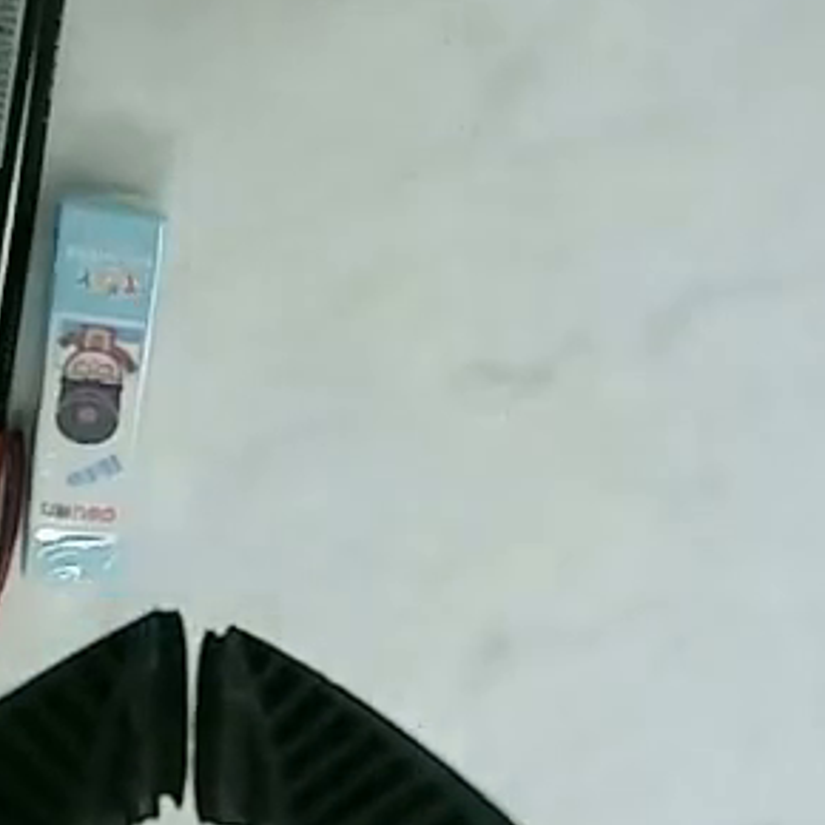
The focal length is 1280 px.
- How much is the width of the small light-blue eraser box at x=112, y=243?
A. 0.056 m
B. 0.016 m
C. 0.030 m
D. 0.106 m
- B.
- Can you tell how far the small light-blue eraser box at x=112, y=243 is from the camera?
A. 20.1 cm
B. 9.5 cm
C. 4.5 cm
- A.
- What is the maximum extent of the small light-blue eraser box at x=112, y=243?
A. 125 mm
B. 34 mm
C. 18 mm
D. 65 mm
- D.
